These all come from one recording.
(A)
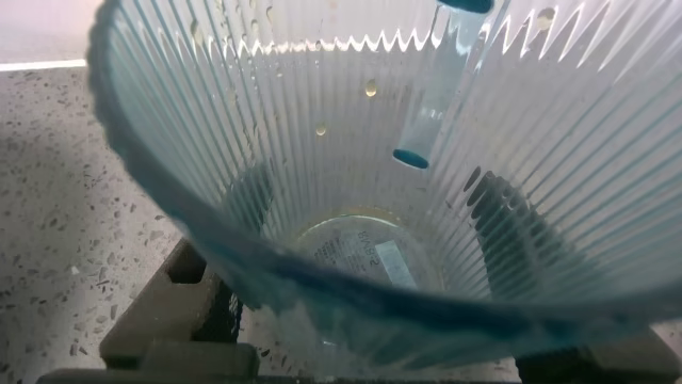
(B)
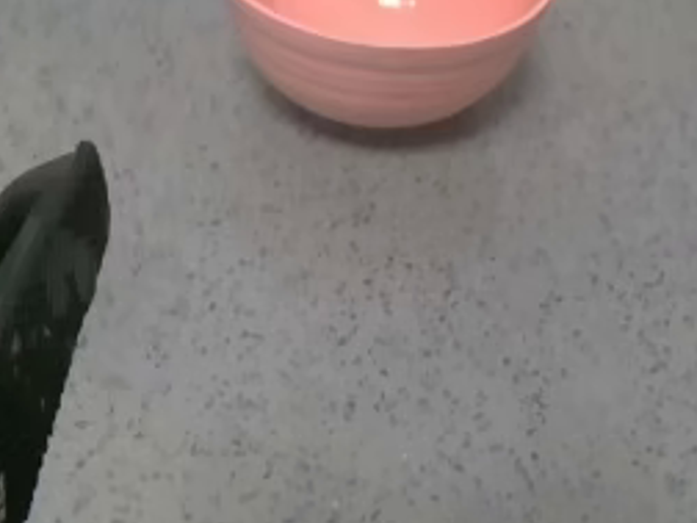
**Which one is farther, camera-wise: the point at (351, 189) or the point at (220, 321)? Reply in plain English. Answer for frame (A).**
That would be the point at (351, 189).

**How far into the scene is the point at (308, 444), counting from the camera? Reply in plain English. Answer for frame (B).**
I'd say 29.9 centimetres.

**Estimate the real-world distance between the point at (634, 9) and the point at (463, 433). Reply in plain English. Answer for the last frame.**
Best guess: 30.3 centimetres.

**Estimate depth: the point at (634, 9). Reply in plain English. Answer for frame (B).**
I'd say 49.9 centimetres.

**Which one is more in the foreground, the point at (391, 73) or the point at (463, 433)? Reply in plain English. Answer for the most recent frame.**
The point at (463, 433), it seems.

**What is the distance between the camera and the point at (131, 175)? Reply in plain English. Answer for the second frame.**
Estimated at 38.4 centimetres.

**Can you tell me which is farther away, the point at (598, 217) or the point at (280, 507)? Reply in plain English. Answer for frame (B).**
I'd go with the point at (598, 217).

